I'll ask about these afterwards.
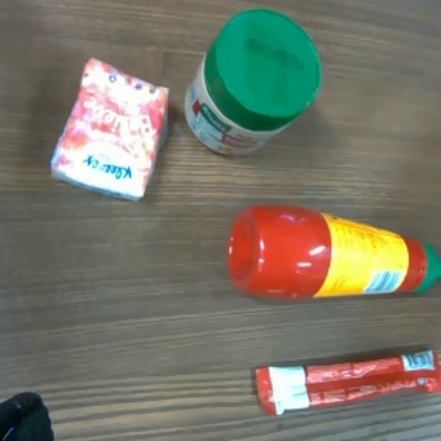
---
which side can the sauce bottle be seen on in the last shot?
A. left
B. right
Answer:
B.
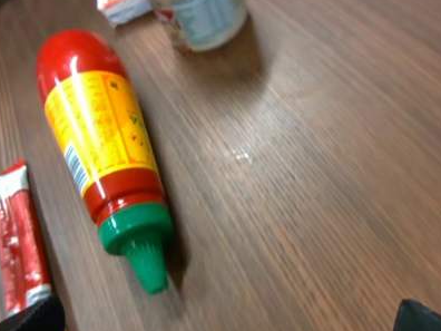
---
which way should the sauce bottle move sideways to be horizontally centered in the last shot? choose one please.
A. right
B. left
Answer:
A.
